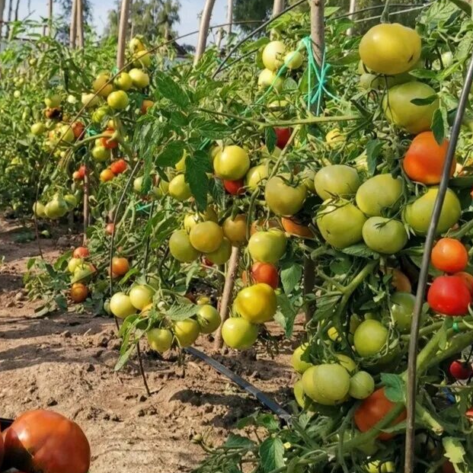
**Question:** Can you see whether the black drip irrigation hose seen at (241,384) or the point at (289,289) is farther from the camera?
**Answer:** black drip irrigation hose seen at (241,384)

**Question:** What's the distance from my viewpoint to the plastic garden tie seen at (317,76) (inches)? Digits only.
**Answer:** 52.8

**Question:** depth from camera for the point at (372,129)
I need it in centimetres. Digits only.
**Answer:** 123.4

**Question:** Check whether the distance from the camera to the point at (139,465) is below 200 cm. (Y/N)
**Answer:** Y.

